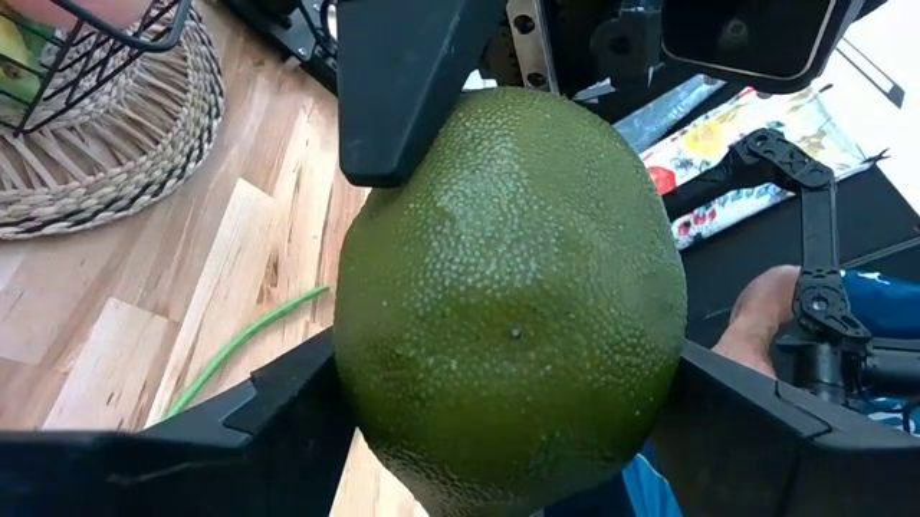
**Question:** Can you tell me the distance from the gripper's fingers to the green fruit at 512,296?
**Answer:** 0.041 m

